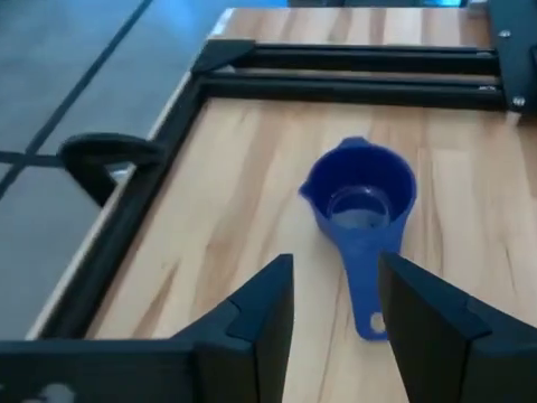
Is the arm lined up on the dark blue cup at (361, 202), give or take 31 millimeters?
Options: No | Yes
No
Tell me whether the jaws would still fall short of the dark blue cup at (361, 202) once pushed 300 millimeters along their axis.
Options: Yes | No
No
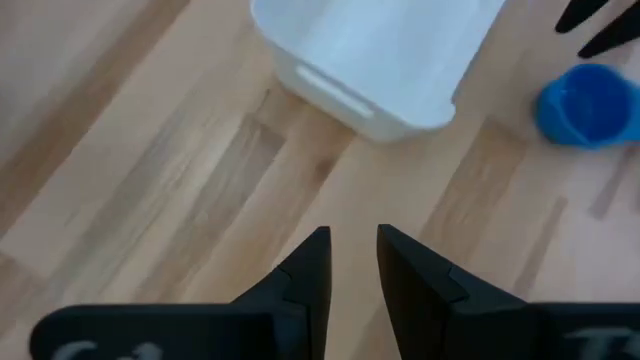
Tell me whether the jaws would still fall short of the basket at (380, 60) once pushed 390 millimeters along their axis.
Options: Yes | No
No
